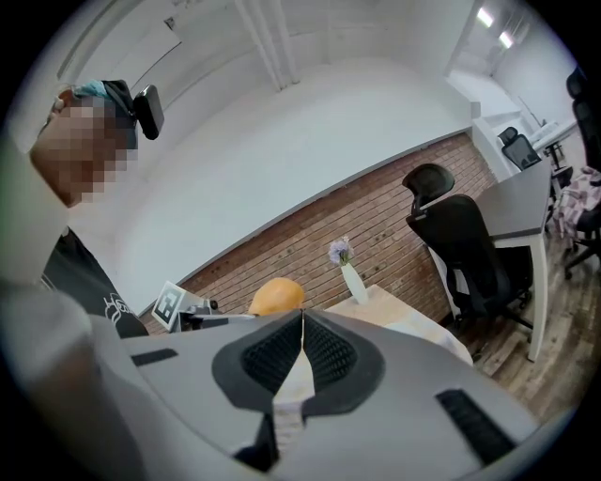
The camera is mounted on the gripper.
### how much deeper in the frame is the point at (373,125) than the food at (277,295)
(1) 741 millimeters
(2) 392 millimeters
1

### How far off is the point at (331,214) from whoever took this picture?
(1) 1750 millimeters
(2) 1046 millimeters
2

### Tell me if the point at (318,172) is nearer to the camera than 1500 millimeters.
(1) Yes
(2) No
1

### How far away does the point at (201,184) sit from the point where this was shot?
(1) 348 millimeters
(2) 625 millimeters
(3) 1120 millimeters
3

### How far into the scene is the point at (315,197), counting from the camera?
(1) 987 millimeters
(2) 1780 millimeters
1

